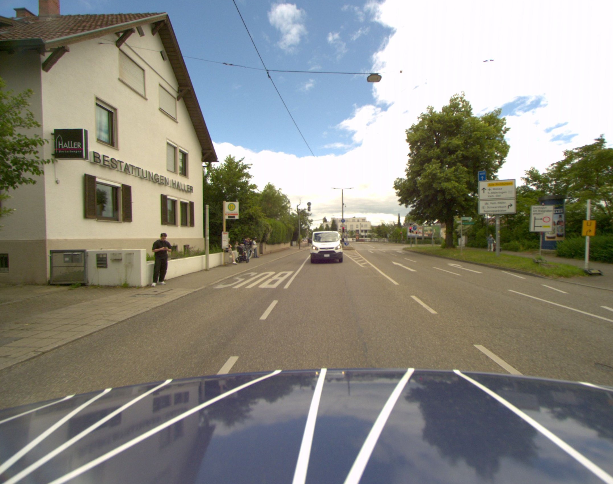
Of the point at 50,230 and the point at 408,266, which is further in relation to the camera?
the point at 408,266

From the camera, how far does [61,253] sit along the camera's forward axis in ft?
30.2

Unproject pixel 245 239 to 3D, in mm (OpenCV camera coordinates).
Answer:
(-4573, -172, 20252)

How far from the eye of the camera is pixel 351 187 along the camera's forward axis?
3760 cm

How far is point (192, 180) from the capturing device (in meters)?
17.3

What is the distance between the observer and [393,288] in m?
8.10

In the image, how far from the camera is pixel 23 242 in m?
8.85

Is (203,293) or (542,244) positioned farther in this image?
(542,244)

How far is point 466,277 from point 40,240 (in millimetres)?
15217

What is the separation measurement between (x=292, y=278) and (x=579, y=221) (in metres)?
23.3

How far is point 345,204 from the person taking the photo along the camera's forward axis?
1490 inches

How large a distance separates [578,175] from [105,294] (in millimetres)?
22665

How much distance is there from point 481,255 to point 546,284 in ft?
31.0

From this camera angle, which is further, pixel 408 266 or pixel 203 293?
pixel 408 266

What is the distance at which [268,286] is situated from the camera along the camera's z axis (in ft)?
29.7

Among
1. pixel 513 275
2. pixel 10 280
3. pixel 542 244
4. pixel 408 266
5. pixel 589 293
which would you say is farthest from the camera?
pixel 542 244

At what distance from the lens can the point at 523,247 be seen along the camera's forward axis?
819 inches

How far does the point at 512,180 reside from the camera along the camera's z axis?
15.0m

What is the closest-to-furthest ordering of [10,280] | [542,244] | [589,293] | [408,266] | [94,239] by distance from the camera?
[589,293] → [10,280] → [94,239] → [408,266] → [542,244]

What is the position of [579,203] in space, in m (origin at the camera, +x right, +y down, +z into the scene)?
(20.94, -2.91, 18.25)

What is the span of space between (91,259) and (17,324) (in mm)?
3389

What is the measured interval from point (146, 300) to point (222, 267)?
6.84m

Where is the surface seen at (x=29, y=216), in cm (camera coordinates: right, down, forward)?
(-864, -81, 875)
